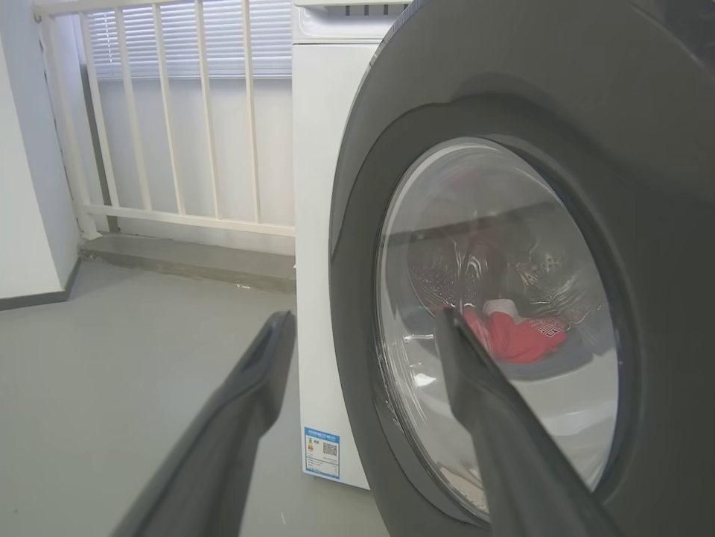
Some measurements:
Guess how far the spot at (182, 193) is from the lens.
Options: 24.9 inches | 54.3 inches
54.3 inches
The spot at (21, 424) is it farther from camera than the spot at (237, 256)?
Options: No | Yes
No
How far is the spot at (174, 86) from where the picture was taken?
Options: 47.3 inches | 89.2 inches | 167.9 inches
47.3 inches
